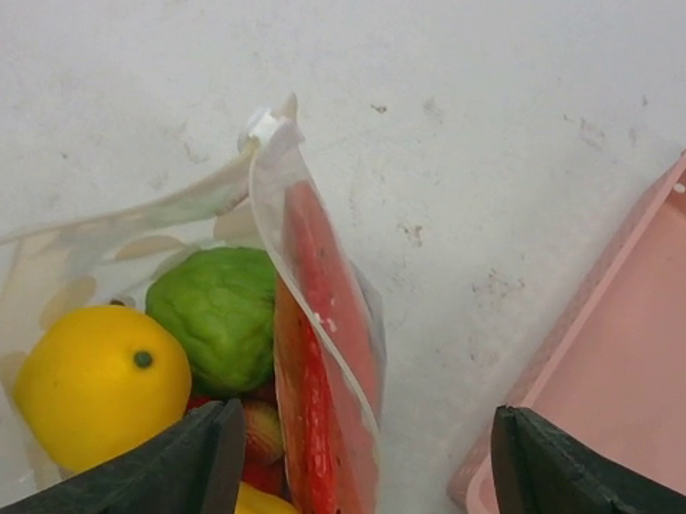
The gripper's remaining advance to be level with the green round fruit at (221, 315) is 10.2 cm.
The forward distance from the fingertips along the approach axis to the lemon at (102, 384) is 4.8 cm.
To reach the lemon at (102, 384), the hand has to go left.
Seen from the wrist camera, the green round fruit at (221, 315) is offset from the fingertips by 6.6 cm to the left.
